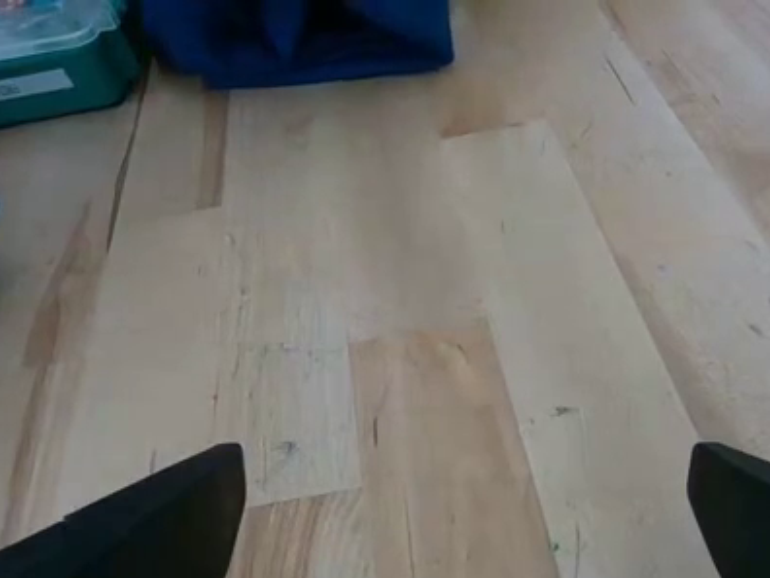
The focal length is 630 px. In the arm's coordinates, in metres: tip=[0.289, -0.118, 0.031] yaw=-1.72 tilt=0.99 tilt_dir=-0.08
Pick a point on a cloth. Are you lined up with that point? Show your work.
Cloth: at (249, 41)
Where the gripper would land, going straight down: (483, 562)
Gap right in the image: about -0.087 m
Gap up in the image: about 0.229 m
Image right, in the arm's axes = (cos(yaw), sin(yaw)) = (cos(-1.72), sin(-1.72)) = (-0.149, -0.989)
Image up, in the arm's axes = (-sin(yaw), cos(yaw)) = (0.989, -0.149)
Move = gap right * image right + gap up * image up = -0.087 * (-0.149, -0.989) + 0.229 * (0.989, -0.149) = (0.239, 0.052) m
Goal = tip + move = (0.289, -0.118) + (0.239, 0.052) = (0.528, -0.066) m
Distance to move = sqrt(0.239^2 + 0.052^2) = 0.245 m
Lined up (within 0.02 m)? 0.245 >= 0.02, so no
